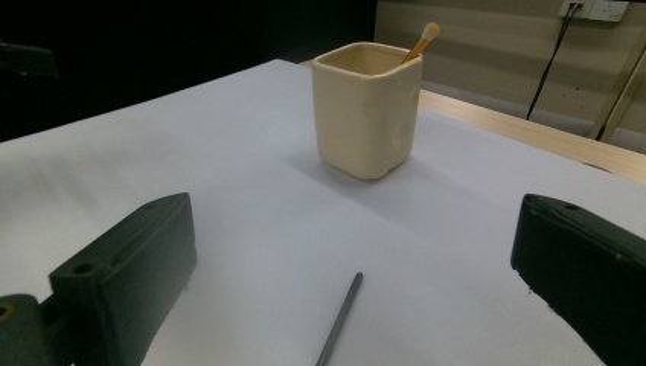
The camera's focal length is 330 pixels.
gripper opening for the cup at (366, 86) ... 9.7 centimeters.
